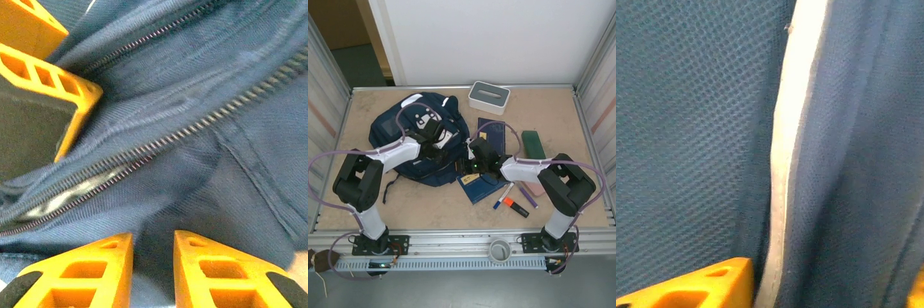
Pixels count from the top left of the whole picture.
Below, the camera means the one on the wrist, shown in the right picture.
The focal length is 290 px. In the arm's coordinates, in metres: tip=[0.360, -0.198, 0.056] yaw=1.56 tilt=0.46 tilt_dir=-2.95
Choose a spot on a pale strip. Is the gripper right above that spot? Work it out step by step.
Pale strip: at (787, 150)
Going straight down, the gripper lands at: (812, 267)
Error right in the image ≈ -0.004 m
Error up in the image ≈ 0.038 m
Image right, in the arm's axes = (cos(yaw), sin(yaw)) = (cos(1.56), sin(1.56)) = (0.011, 1.000)
Image up, in the arm's axes = (-sin(yaw), cos(yaw)) = (-1.000, 0.011)
Move = error right · image right + error up · image up = -0.004 · (0.011, 1.000) + 0.038 · (-1.000, 0.011) = (-0.038, -0.004) m
Target = tip + move = (0.360, -0.198) + (-0.038, -0.004) = (0.322, -0.202) m
Distance to move = √((-0.038)² + (-0.004)²) = 0.038 m
Lined up (within 0.02 m)? 0.038 ≥ 0.02, so no
